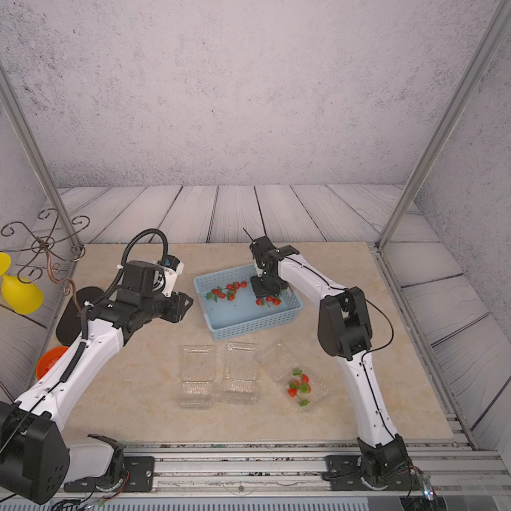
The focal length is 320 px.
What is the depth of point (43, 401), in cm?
42.9
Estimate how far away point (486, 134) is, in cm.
79.4
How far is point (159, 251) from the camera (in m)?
1.230
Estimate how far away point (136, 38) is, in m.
0.770
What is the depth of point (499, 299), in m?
0.762
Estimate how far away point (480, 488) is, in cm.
72.4
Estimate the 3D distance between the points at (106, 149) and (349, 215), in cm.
86.2
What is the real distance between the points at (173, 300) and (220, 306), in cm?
36.1
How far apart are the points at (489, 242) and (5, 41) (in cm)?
126.7
